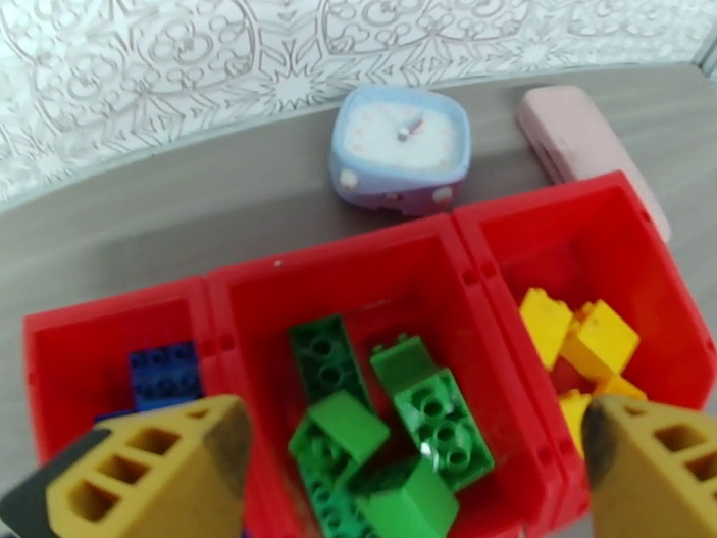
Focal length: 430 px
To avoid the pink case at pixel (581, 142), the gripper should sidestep left.
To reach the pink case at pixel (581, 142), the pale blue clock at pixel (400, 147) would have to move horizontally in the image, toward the right.
